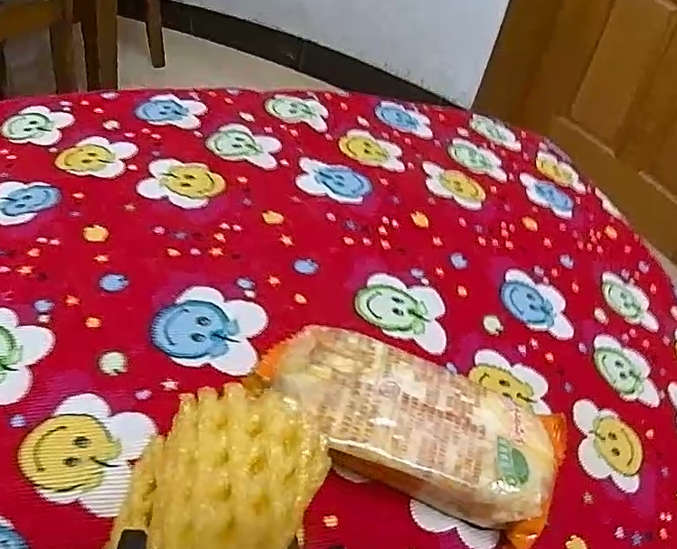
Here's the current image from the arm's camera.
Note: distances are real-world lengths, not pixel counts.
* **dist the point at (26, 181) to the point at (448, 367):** 196 mm
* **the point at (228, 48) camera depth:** 1903 mm
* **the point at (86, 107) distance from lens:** 279 mm
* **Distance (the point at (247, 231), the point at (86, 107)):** 139 mm
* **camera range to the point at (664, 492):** 179 mm
